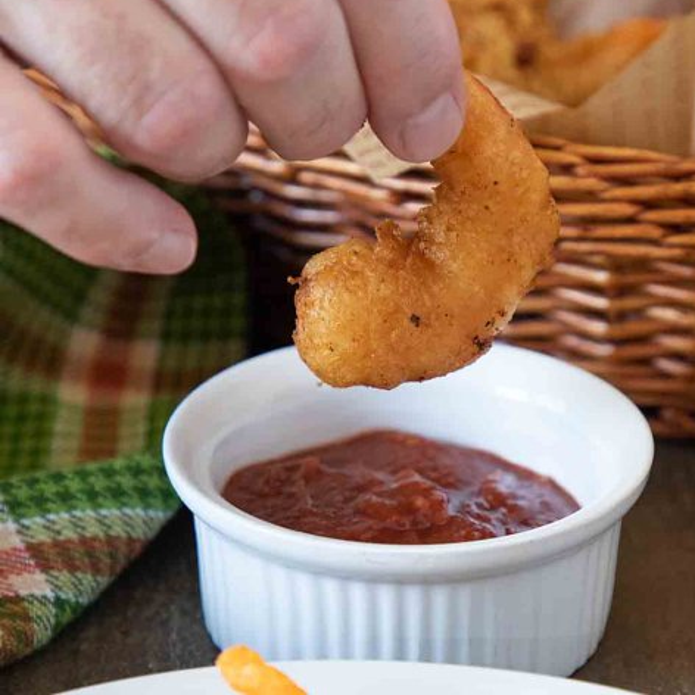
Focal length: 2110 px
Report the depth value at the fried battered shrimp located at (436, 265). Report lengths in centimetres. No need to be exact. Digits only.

32

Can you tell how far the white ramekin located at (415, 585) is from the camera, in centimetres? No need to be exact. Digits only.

33

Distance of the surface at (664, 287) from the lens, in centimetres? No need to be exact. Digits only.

40

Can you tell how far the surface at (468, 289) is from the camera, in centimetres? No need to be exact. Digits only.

31

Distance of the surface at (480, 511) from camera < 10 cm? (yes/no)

No.

